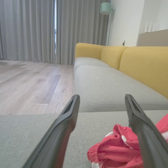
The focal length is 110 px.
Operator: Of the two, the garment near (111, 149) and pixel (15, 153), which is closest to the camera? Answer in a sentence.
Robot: The garment near (111, 149) is in front.
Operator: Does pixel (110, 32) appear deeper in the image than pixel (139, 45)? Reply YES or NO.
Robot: YES
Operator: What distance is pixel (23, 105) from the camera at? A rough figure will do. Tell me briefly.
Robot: Roughly 1.2 metres from the viewpoint.
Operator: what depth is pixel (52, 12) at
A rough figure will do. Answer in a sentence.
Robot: It's about 3.2 metres away.
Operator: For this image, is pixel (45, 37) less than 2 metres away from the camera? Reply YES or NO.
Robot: NO
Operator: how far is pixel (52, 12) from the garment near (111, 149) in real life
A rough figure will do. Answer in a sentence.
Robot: That's roughly 3.7 metres.
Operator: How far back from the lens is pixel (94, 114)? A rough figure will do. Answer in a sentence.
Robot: I'd estimate 0.4 metres.
